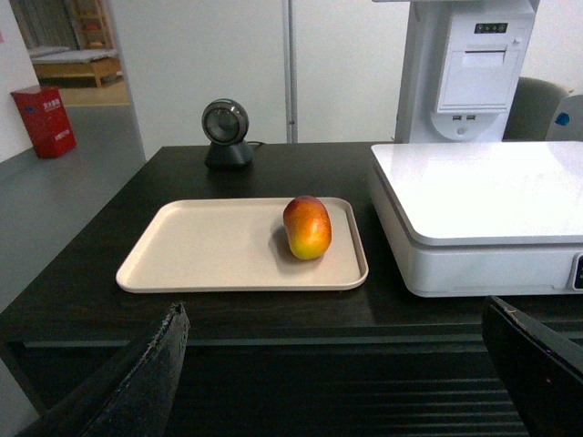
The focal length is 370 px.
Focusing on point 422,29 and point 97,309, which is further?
point 422,29

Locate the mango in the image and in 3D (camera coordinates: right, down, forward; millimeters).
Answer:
(306, 228), at (8, 2, 448)

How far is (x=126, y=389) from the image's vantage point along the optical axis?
0.07m

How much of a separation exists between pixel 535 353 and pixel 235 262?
1.359 feet

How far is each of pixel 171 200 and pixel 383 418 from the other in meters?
0.47

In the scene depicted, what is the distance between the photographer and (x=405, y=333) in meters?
0.38

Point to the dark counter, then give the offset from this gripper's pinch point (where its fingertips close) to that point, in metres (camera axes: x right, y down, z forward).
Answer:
(137,313), offset (-0.186, 0.073, 0.300)

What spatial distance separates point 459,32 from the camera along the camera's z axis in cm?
54.4

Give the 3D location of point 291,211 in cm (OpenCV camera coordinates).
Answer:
(-1.2, -2.0, 48.1)

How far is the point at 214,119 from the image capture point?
71.7 centimetres

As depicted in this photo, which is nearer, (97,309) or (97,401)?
(97,401)

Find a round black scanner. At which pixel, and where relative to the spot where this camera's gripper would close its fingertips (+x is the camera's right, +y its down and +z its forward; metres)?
(226, 132), offset (-0.154, -0.209, 0.627)

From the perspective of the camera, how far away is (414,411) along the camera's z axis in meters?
0.43

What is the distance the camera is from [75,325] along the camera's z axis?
0.39 meters

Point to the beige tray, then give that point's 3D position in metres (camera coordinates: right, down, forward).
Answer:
[201,247], at (-0.134, 0.028, 0.503)

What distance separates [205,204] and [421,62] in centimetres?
42.5

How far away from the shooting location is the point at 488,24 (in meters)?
0.54

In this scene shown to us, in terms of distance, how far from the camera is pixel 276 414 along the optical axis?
43.1 cm

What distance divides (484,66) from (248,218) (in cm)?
43.5

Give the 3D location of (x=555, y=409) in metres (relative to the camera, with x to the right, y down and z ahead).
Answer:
(0.049, 0.035, 0.070)

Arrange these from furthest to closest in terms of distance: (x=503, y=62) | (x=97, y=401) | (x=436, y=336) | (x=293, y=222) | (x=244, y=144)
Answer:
(x=244, y=144) → (x=503, y=62) → (x=293, y=222) → (x=436, y=336) → (x=97, y=401)
